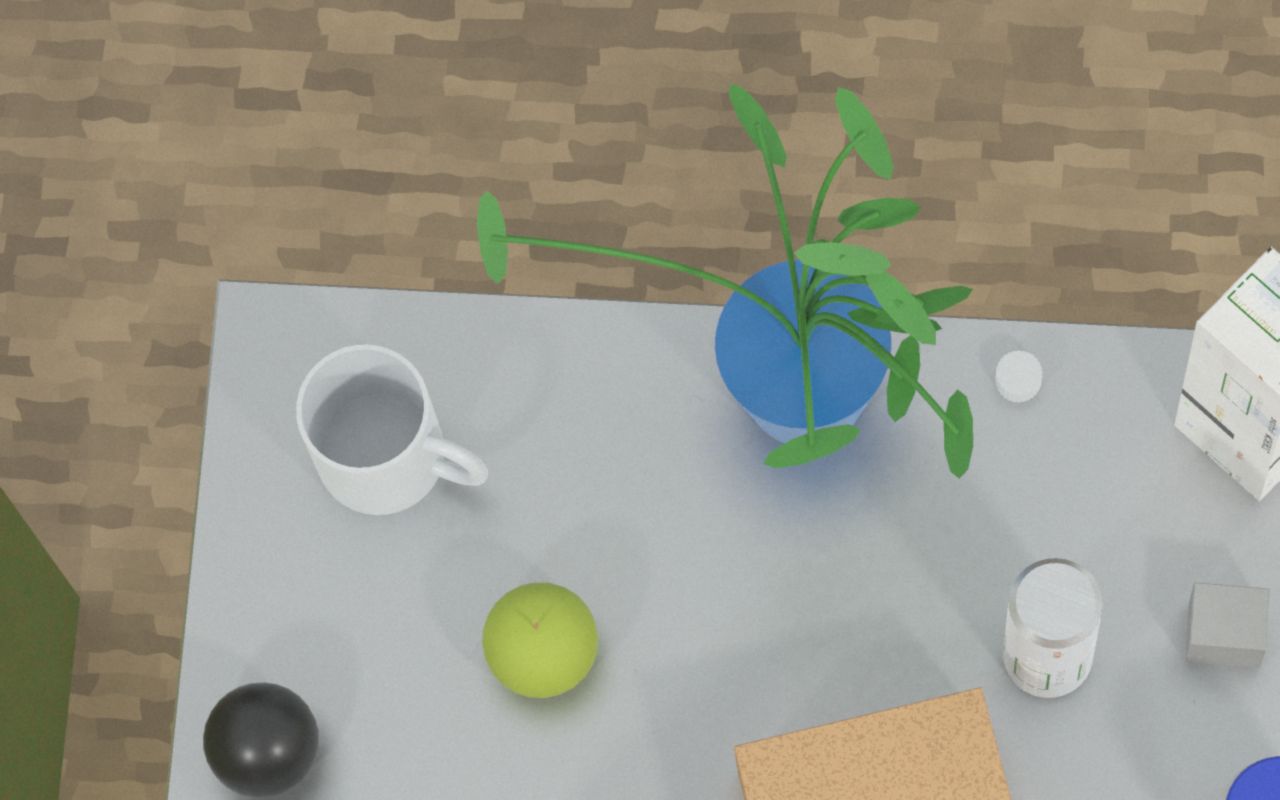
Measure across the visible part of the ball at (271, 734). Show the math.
Physical size: about 6.7 cm
Endpoints: (209, 766), (312, 714)
Apparent size = sqrt((312 - 209)^2 + (766 - 714)^2) = 115 px
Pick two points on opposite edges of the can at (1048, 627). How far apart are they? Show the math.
Physical size: about 5.2 cm
Endpoints: (1006, 621), (1097, 634)
Apparent size = sqrt((1097 - 1006)^2 + (634 - 621)^2) = 92 px
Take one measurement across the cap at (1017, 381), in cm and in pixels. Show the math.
Physical size: about 3.1 cm
Endpoints: (1014, 401), (1022, 351)
Apparent size = sqrt((1022 - 1014)^2 + (401 - 351)^2) = 51 px
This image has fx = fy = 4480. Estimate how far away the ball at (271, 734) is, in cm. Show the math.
Distance = focal length * physical size / apparent size = 4480 * 6.7 / 115 = 261.0 cm
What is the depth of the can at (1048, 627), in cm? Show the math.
Distance = focal length * physical size / apparent size = 4480 * 5.2 / 92 = 253.2 cm
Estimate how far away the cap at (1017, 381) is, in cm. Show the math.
Distance = focal length * physical size / apparent size = 4480 * 3.1 / 51 = 272.3 cm
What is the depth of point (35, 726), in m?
3.501
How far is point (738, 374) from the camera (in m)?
2.630
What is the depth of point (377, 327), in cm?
274.9
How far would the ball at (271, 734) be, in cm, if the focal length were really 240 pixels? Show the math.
Distance = focal length * physical size / apparent size = 240 * 6.7 / 115 = 14.0 cm
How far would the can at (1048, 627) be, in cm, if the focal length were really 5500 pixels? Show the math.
Distance = focal length * physical size / apparent size = 5500 * 5.2 / 92 = 310.9 cm
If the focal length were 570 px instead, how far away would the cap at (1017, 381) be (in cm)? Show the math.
Distance = focal length * physical size / apparent size = 570 * 3.1 / 51 = 34.6 cm
